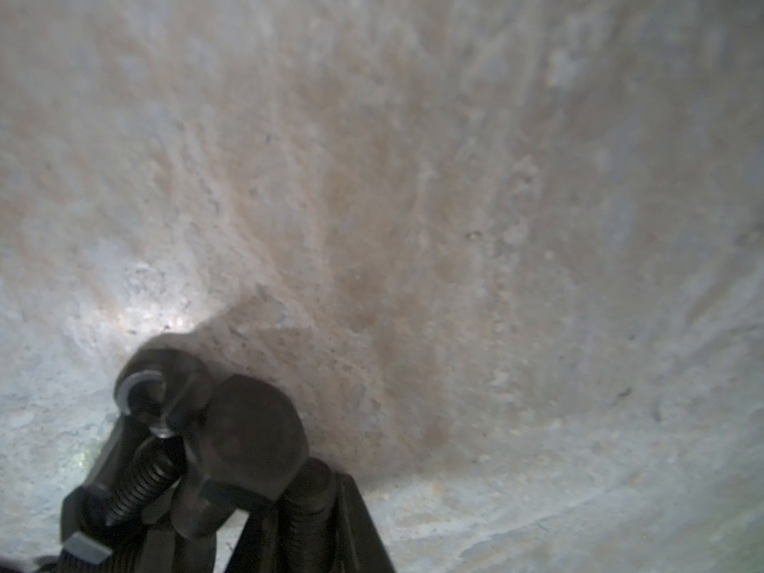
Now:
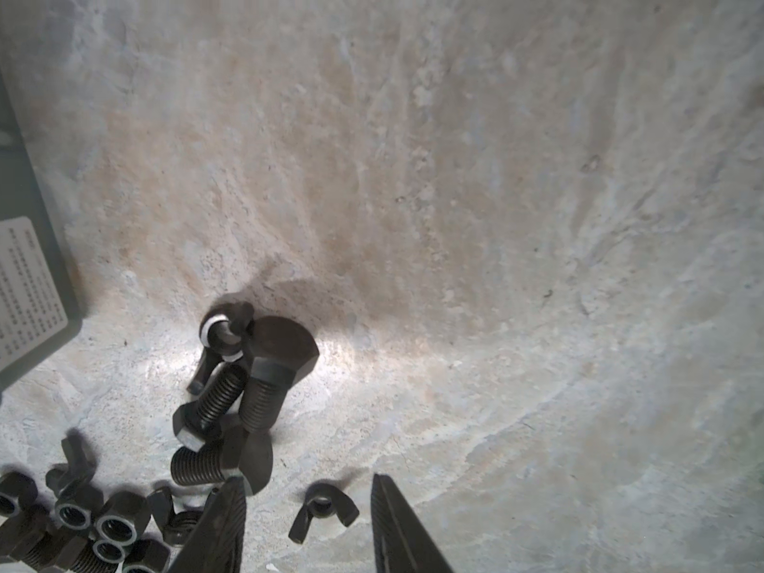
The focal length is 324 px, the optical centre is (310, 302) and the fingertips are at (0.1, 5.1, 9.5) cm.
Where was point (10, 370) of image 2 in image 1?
out of view
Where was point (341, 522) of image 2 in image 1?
out of view
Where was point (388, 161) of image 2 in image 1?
[473, 170]
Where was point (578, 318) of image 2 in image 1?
[646, 424]
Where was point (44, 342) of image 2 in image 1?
out of view
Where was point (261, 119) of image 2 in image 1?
[265, 42]
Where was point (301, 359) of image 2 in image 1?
[281, 471]
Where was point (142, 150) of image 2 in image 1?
[13, 49]
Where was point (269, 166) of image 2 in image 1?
[267, 137]
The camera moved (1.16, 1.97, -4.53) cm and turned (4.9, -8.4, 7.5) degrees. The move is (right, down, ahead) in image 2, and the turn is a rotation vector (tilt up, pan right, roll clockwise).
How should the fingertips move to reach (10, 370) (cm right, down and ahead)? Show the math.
In image 1: out of view, so can't triangulate
Depth by eye ≈ 9.4 cm
Right of the camera ≈ -8.7 cm
Down from the camera ≈ 1.8 cm
From the fingertips = (right, down, depth) − fingertips = (-8.7, 1.8, 9.4) − (0.1, 5.1, 9.5) = (-8.8, -3.3, -0.1) cm
If I closed now, would that point be between the fingertips? no
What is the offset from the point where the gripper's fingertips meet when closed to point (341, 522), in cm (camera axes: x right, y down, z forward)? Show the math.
In image 1: out of view, so can't triangulate
Depth by eye ≈ 14.9 cm
Right of the camera ≈ 1.4 cm
Down from the camera ≈ 9.4 cm
From the fingertips = (right, down, depth) − fingertips = (1.4, 9.4, 14.9) − (0.1, 5.1, 9.5) = (1.3, 4.3, 5.4) cm
If I closed now, would that point be between the fingertips? no
